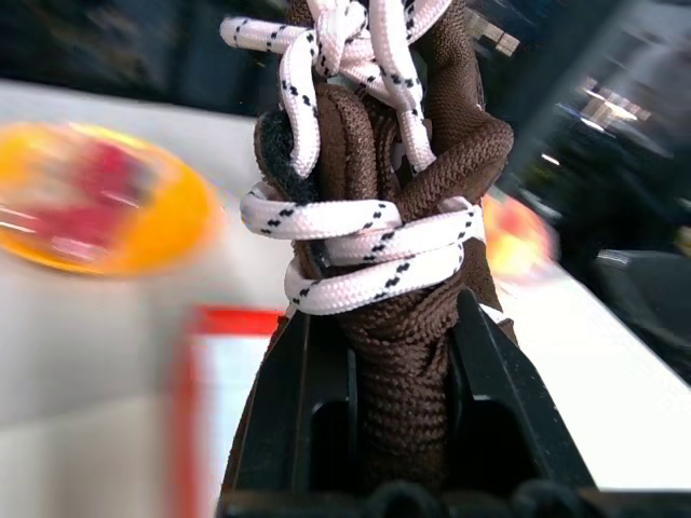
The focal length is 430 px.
> Say the depth of the surface at (449,244). (Unit: cm) Leave out the unit.
6.3
> Give me the depth of the surface at (319,278). (Unit: cm) Leave out the unit.
6.3
> What distance separates the surface at (305,376) from the camera, in cm? Leave out the unit.
5.9
